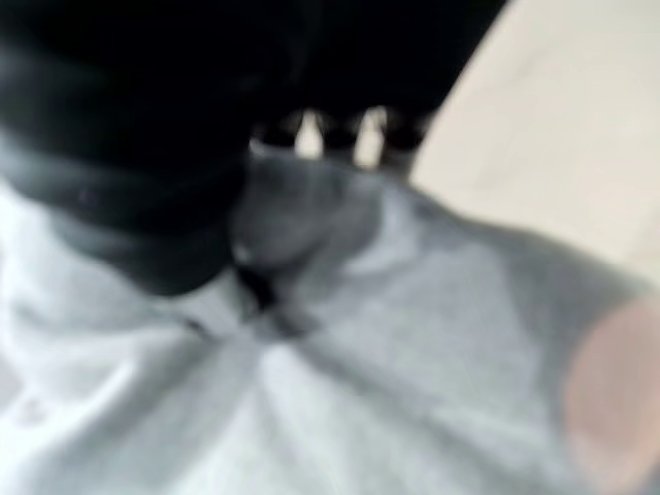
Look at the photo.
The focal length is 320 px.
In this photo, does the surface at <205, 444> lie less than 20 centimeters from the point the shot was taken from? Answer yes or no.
yes

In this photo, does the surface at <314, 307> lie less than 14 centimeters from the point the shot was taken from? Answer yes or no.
yes

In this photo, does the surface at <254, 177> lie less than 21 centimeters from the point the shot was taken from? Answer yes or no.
yes

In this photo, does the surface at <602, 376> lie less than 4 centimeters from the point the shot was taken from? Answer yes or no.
no

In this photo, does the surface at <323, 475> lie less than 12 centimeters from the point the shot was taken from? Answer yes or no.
yes

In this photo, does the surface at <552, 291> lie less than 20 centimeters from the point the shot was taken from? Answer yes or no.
yes

